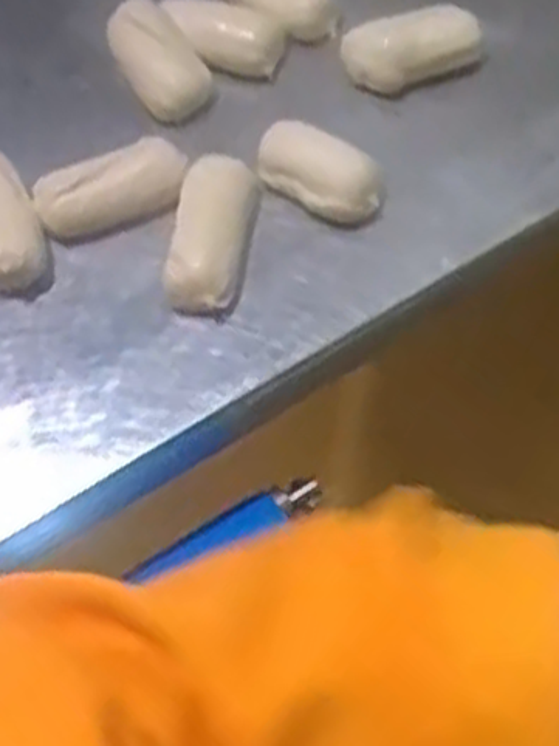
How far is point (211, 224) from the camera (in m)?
0.647
